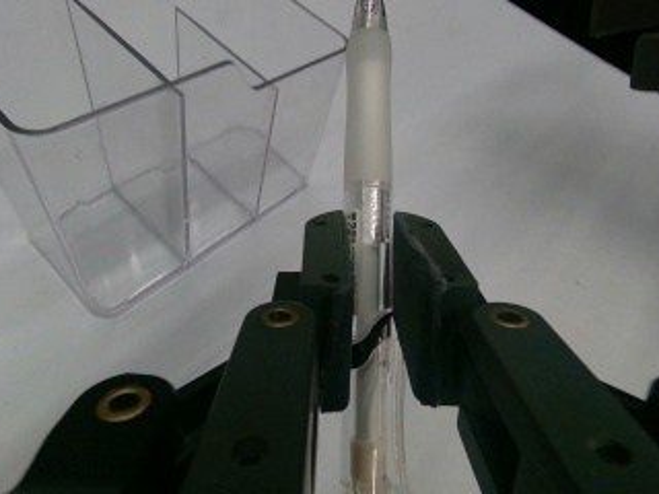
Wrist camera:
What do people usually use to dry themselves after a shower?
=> A towel
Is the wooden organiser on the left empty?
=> The organiser on the left is clear plastic rather than wooden, and it looks empty.
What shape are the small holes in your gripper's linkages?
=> Round
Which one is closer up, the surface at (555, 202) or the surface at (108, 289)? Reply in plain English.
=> The surface at (108, 289) is nearer the lens.
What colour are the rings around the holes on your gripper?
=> Brass or gold
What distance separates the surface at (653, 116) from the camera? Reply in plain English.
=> 39 cm or so.
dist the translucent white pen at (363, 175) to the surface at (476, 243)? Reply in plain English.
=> approx 18 cm
